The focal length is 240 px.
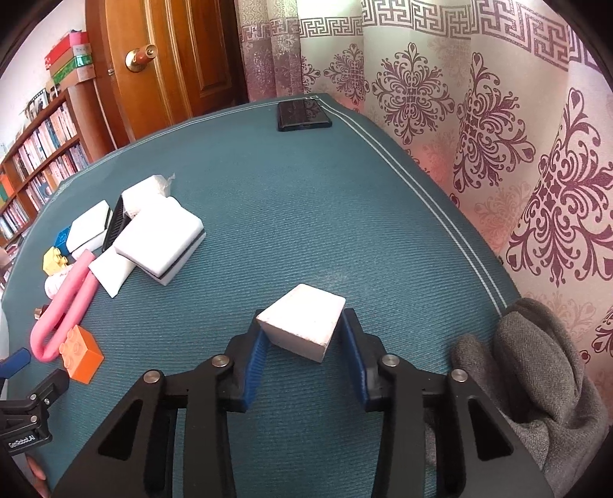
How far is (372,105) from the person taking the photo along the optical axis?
27.6cm

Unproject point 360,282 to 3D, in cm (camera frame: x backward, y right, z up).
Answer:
(-14.1, 3.6, -1.7)

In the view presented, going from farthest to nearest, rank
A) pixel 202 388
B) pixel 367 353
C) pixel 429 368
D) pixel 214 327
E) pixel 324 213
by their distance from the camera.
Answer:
pixel 324 213 → pixel 214 327 → pixel 429 368 → pixel 367 353 → pixel 202 388

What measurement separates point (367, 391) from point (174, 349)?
11.4 centimetres

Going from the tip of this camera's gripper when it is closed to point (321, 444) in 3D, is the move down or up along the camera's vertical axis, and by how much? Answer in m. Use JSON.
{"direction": "down", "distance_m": 0.053}

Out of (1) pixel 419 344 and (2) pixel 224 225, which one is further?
(2) pixel 224 225

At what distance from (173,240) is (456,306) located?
0.188 meters

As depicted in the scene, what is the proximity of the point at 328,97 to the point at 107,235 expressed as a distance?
1.517ft

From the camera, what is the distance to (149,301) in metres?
0.142

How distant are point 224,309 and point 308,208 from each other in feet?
0.336

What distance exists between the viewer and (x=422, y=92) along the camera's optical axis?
0.718 feet

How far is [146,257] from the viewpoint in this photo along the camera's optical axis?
130 mm

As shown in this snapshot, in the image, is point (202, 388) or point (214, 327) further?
point (214, 327)

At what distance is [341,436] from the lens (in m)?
0.086

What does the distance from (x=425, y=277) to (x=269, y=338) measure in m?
0.104

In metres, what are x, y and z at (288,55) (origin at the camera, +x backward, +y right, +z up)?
(-0.383, -0.031, 0.448)

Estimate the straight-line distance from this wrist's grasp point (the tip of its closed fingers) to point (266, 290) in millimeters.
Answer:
31

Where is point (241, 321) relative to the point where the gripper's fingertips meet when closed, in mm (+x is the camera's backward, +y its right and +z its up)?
(-2, -37, -2)

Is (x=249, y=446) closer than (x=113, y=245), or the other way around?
(x=249, y=446)

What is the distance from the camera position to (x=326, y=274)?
0.147 meters

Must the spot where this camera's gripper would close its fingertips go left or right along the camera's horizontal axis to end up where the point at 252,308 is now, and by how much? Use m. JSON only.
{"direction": "left", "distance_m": 0.031}

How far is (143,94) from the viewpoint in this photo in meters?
0.390

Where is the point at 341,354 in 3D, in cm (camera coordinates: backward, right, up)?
(-11.5, 2.0, -5.2)

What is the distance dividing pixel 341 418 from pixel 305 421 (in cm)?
1.8

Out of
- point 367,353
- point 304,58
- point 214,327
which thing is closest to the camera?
point 367,353

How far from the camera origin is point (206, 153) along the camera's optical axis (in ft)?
0.918

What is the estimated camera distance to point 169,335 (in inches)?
4.97
